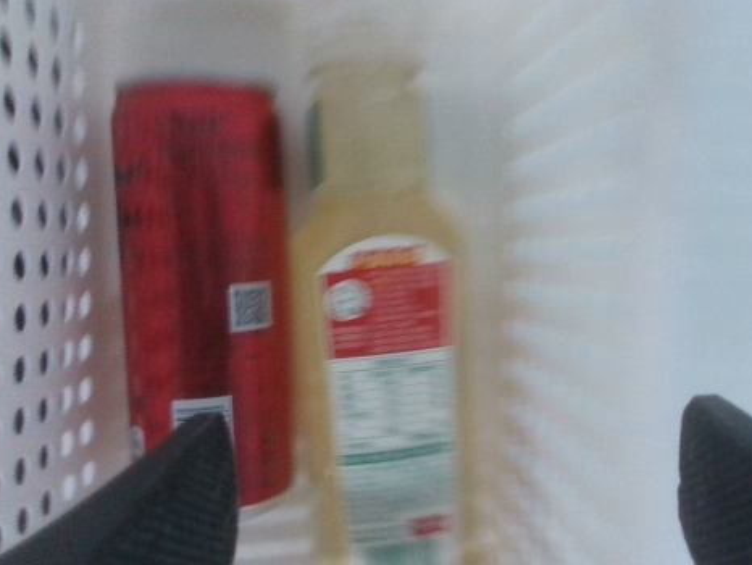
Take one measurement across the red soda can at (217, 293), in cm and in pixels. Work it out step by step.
Real size ≈ 5.2 cm
Edge pixels: (124, 299), (288, 289)
Size in pixels = √((288 - 124)² + (299 - 289)²) = 164 px
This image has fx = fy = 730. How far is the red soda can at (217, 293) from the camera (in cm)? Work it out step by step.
Depth = focal length · real size / size in pixels = 730 · 5.2 / 164 = 23.1 cm
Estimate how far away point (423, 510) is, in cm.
25.1
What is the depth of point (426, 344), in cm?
24.6
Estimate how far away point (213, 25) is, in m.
0.280
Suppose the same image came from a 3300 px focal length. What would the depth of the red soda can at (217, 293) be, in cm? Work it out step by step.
Depth = focal length · real size / size in pixels = 3300 · 5.2 / 164 = 104.6 cm
